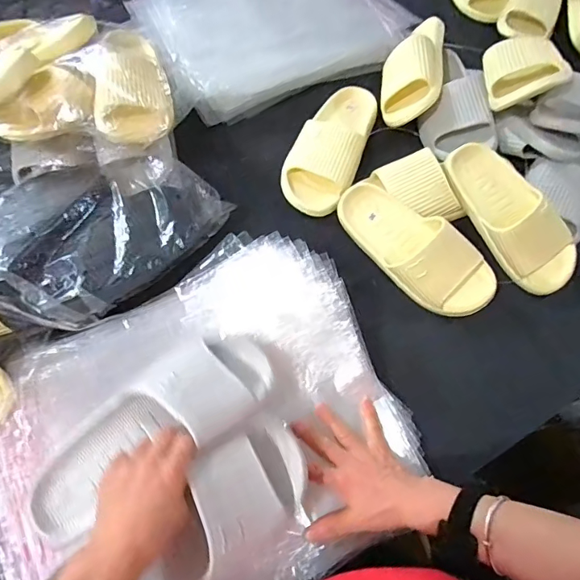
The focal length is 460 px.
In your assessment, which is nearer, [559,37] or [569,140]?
[569,140]

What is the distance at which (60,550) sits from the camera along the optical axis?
0.426 metres

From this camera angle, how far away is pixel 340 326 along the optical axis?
1.791 feet

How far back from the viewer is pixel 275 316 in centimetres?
55.0

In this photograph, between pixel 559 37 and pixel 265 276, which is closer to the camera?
pixel 265 276

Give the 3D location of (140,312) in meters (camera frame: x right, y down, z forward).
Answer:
(-0.182, 0.028, 0.554)

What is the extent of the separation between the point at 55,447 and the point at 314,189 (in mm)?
476

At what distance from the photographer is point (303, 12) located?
0.883 meters

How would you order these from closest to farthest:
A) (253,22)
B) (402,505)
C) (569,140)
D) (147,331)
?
(402,505)
(147,331)
(569,140)
(253,22)

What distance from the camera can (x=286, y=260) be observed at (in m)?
0.562

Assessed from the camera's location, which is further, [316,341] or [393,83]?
[393,83]

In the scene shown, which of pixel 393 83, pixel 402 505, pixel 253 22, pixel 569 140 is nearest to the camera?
pixel 402 505

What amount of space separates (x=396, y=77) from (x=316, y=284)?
17.12 inches

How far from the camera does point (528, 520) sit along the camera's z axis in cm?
37.2

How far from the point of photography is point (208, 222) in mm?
630

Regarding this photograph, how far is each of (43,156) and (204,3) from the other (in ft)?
1.438

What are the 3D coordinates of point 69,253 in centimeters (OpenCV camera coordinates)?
(-25.5, -4.2, 52.7)

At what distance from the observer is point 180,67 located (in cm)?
74.6

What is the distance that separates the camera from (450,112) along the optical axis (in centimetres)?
71.8

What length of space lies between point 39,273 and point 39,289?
23mm

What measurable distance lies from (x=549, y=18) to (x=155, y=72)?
809 mm

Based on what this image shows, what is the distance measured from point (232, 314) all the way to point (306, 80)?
0.449 meters

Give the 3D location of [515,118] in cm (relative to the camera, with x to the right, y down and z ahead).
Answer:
(34.6, -26.3, 70.0)
